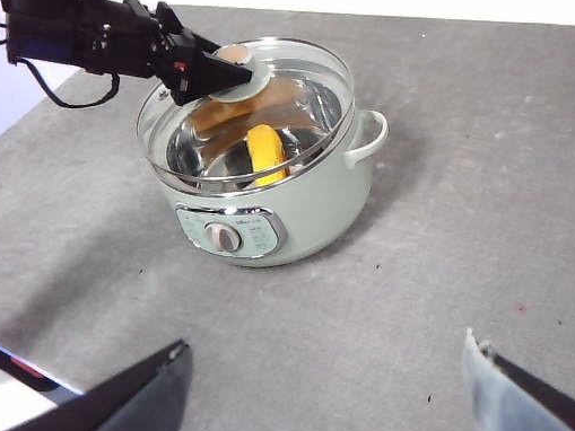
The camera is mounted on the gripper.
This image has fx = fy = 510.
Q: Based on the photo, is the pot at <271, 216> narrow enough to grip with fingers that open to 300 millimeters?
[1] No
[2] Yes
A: 2
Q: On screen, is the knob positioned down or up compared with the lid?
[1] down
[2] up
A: 1
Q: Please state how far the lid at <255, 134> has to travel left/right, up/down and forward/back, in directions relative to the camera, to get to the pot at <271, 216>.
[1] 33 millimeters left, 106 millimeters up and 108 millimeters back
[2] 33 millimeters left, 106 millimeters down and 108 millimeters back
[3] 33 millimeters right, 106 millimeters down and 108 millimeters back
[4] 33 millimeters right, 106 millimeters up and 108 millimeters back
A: 3
